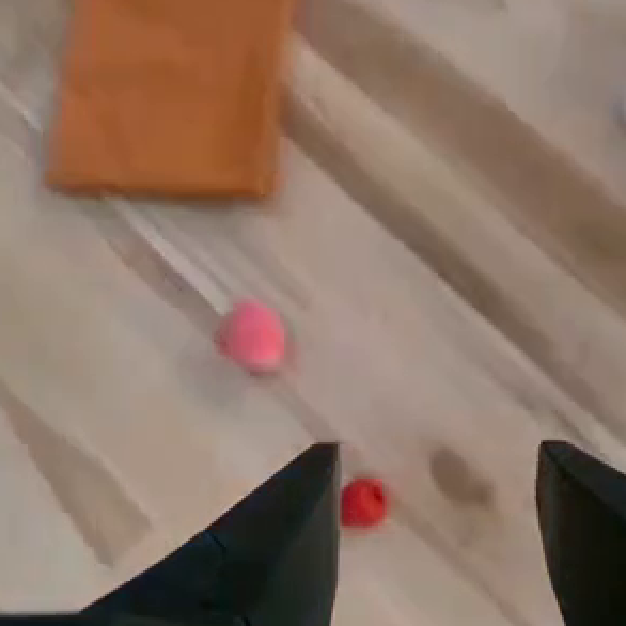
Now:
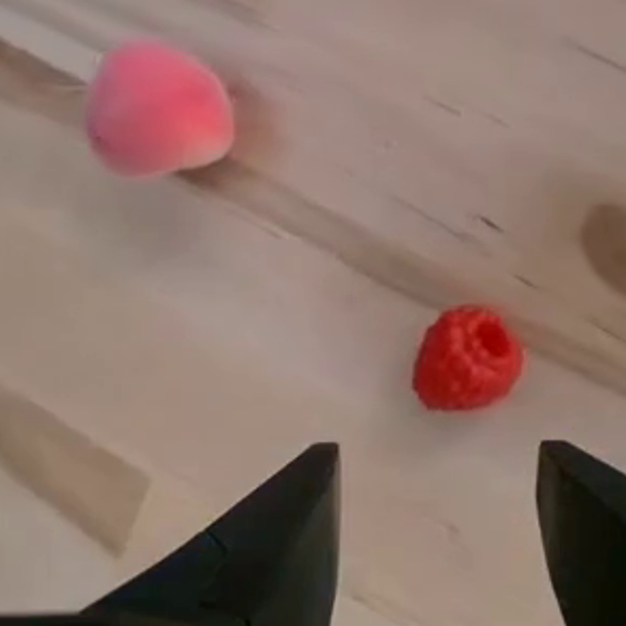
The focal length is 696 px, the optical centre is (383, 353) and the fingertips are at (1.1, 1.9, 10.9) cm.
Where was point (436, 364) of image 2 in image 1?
[350, 499]
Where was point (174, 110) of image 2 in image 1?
[261, 338]
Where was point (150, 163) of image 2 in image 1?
[242, 358]
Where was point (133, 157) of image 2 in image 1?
[235, 352]
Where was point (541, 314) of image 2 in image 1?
[401, 492]
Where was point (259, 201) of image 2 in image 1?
[279, 393]
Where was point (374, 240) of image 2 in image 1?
[331, 430]
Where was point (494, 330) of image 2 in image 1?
[379, 492]
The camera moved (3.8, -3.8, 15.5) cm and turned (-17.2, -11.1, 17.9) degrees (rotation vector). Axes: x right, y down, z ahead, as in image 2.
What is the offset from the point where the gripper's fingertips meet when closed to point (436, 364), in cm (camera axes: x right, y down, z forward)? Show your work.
Match in image 1: (350, 499)
Lens distortion: small
With the camera's turn undone = (350, 499) rotated by (17.2, 11.1, -17.9) degrees = (498, 273)
Shift in y = 273 − 364 = -91 px
Pixels from centre = 273 − 353 = -80 px
Depth = (focal length × move down − pixels from centre × move ahead) ÷ shift = (696 × (-3.8) − (-80) × 15.5) ÷ (-91) = (-2644.8 − (-1240)) ÷ (-91) = -1404.8 ÷ (-91) = 15.4 cm
Right of the camera = (x − centre x) × depth ÷ focal length = (436 − 383) × 15.4 ÷ 696 = 1.2 cm
Down from the camera = (y − centre y) × depth ÷ focal length = (364 − 353) × 15.4 ÷ 696 = 0.2 cm
From the fingertips = (right, down, depth) − fingertips = (1.2, 0.2, 15.4) − (1.1, 1.9, 10.9) = (0.1, -1.7, 4.5) cm
Would closing now pinch that exact spot? no
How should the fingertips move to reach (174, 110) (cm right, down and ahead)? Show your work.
Match in image 1: (261, 338)
Lens distortion: small
With the camera's turn undone = (261, 338) rotated by (17.2, 11.1, -17.9) degrees = (361, 145)
Shift in x = 361 − 174 = 187 px
Pixels from centre = 361 − 383 = -22 px
Depth = (focal length × move right − pixels from centre × move ahead) ÷ shift = (696 × 3.8 − (-22) × 15.5) ÷ 187 = (2644.8 − (-341)) ÷ 187 = 2985.8 ÷ 187 = 16.0 cm
Right of the camera = (x − centre x) × depth ÷ focal length = (174 − 383) × 16.0 ÷ 696 = -4.8 cm
Down from the camera = (y − centre y) × depth ÷ focal length = (110 − 353) × 16.0 ÷ 696 = -5.6 cm
From the fingertips = (right, down, depth) − fingertips = (-4.8, -5.6, 16.0) − (1.1, 1.9, 10.9) = (-5.9, -7.5, 5.1) cm
Would closing now pinch that exact spot? no
